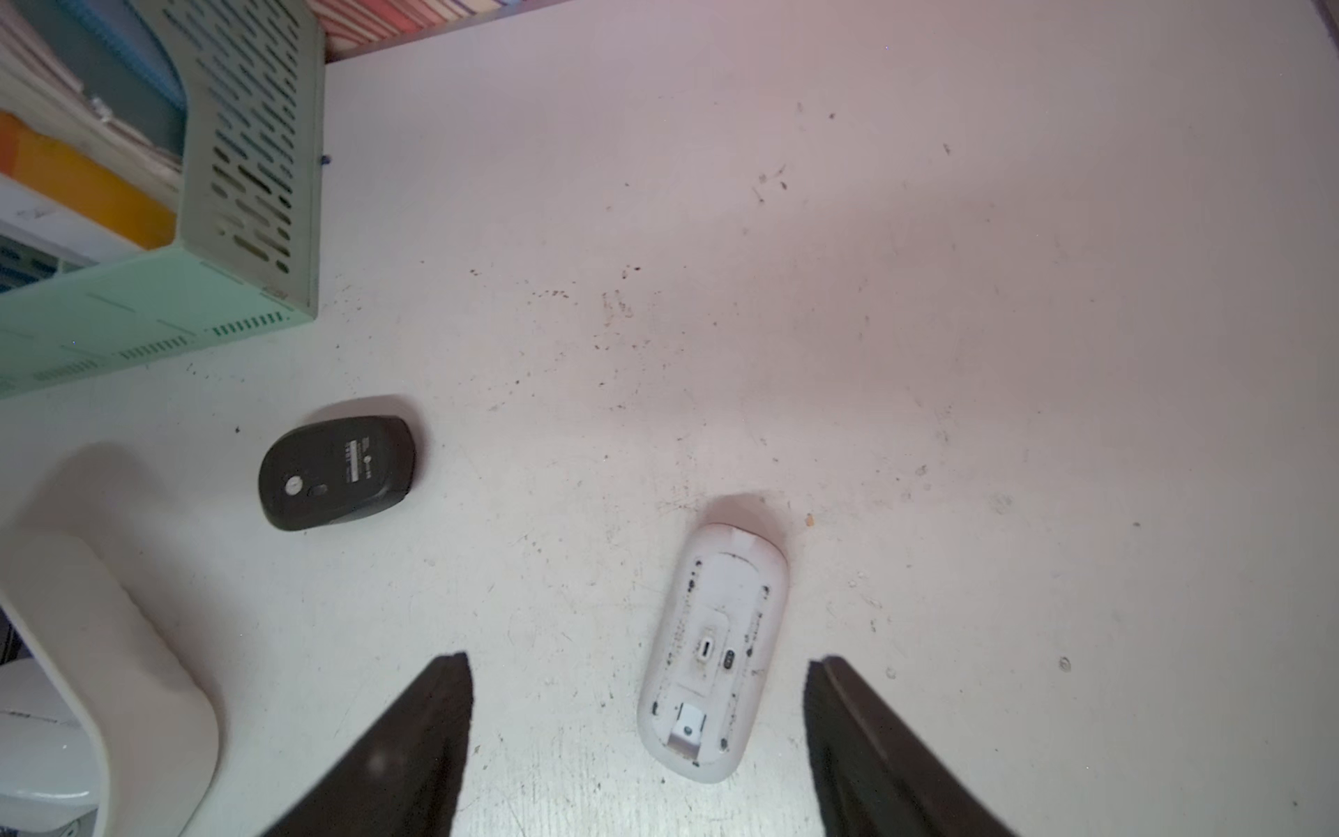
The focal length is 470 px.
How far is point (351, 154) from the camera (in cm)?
36.9
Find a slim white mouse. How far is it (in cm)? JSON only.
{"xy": [713, 646], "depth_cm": 22.6}
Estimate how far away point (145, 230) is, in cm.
26.1
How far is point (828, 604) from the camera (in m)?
0.244
